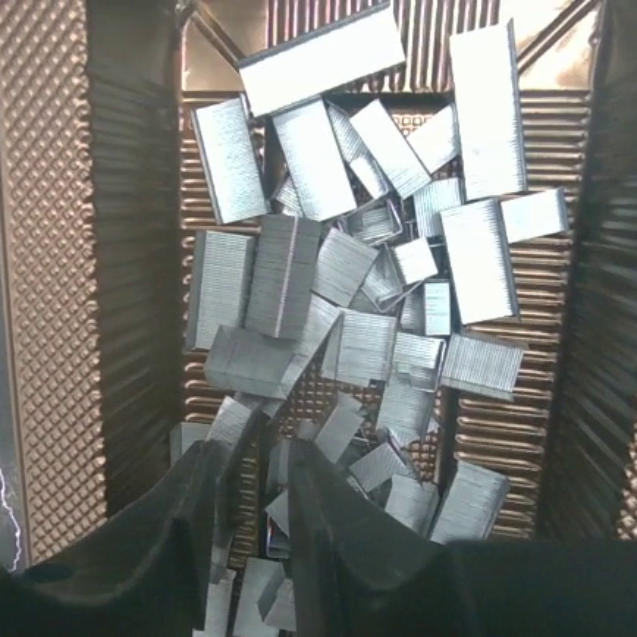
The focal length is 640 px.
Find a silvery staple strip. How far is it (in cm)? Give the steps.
Location: (482, 47)
Opposite edges: (457, 114), (518, 107)
Span in the image = sqrt((518 - 457)^2 + (114 - 107)^2) = 61 px
Actual span: about 1.3 cm
Depth = focal length * actual span / span in the image = 640 * 1.3 / 61 = 13.6 cm
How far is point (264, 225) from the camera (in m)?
0.15
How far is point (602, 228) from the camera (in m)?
0.13
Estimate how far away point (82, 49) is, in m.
0.11
